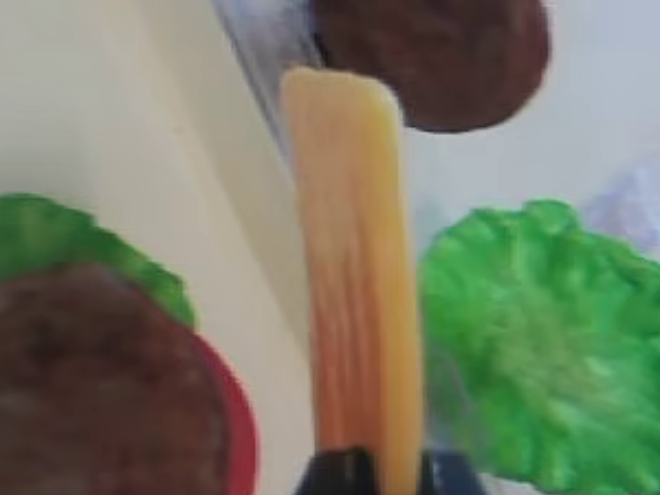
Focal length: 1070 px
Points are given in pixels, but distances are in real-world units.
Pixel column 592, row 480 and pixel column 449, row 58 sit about 15.9cm from each other.
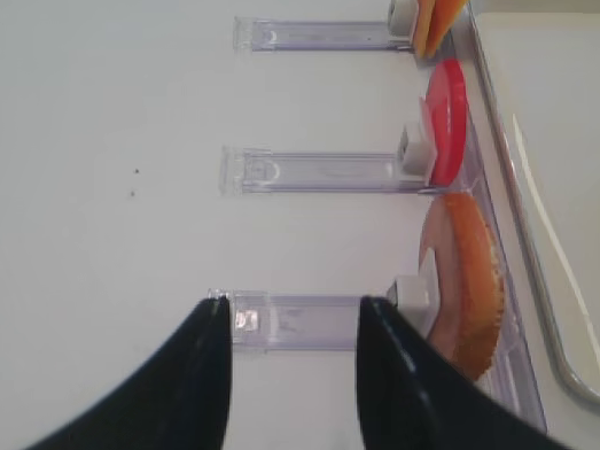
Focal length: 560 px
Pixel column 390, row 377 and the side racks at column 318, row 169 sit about 31.6cm from each other.
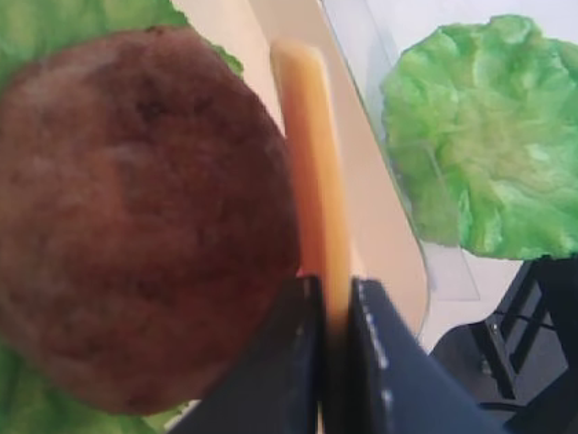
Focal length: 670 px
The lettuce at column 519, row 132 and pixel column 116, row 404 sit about 19.6cm from each other.
